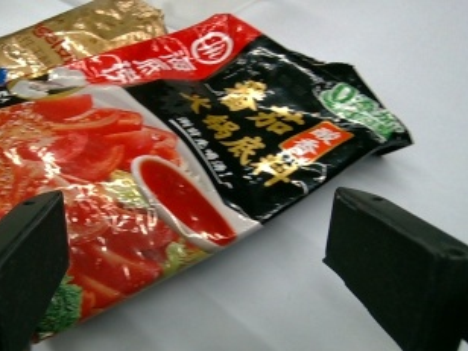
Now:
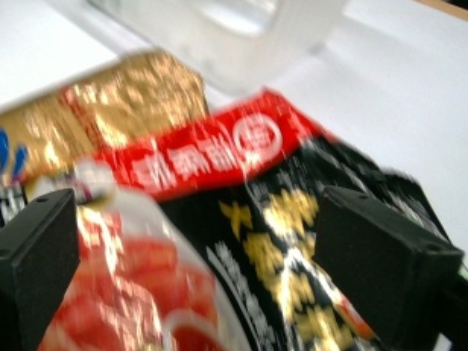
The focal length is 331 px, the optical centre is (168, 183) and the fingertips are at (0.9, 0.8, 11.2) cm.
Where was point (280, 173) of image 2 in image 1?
[233, 70]
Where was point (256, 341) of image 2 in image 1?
[214, 174]
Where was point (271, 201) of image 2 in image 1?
[226, 91]
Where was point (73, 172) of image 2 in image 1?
[49, 77]
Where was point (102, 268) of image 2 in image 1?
[77, 129]
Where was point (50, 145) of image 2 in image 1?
[28, 64]
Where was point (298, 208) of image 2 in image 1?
[250, 94]
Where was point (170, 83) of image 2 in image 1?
[133, 16]
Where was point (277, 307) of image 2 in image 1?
[232, 155]
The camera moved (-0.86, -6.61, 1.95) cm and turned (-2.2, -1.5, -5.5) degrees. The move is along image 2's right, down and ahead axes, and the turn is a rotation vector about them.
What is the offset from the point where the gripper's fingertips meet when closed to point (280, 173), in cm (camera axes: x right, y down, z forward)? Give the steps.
In image 1: (233, 70)
Lens distortion: small
Without the rotation = (233, 70) rotated by (2.2, 1.5, 5.5) degrees = (254, 62)
Parallax in y = 62 - 173 = -111 px
Pixels from centre = 62 - 183 = -121 px
Depth = (focal length * move down - pixels from centre * move ahead) / parallax = (331 * (-6.61) - (-121) * 1.95) / (-111) = (-2187.91 - (-235.95)) / (-111) = -1951.96 / (-111) = 17.6 cm
Right of the camera = (x - centre x) * depth / focal length = (280 - 168) * 17.6 / 331 = 6.0 cm
Down from the camera = (y - centre y) * depth / focal length = (173 - 183) * 17.6 / 331 = -0.5 cm
From the fingertips = (right, down, depth) - fingertips = (6.0, -0.5, 17.6) - (0.9, 0.8, 11.2) = (5.1, -1.3, 6.4) cm
Would closing now pinch that exact spot? no
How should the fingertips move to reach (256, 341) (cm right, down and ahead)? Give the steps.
In image 1: (214, 174)
Lens distortion: small
Without the rotation = (214, 174) rotated by (2.2, 1.5, 5.5) degrees = (224, 166)
Parallax in y = 166 - 341 = -175 px
Pixels from centre = 166 - 183 = -17 px
Depth = (focal length * move down - pixels from centre * move ahead) / parallax = (331 * (-6.61) - (-17) * 1.95) / (-175) = (-2187.91 - (-33.15)) / (-175) = -2154.76 / (-175) = 12.3 cm
Right of the camera = (x - centre x) * depth / focal length = (256 - 168) * 12.3 / 331 = 3.3 cm
Down from the camera = (y - centre y) * depth / focal length = (341 - 183) * 12.3 / 331 = 5.9 cm
From the fingertips = (right, down, depth) - fingertips = (3.3, 5.9, 12.3) - (0.9, 0.8, 11.2) = (2.4, 5.1, 1.1) cm
Would closing now pinch that exact spot? no
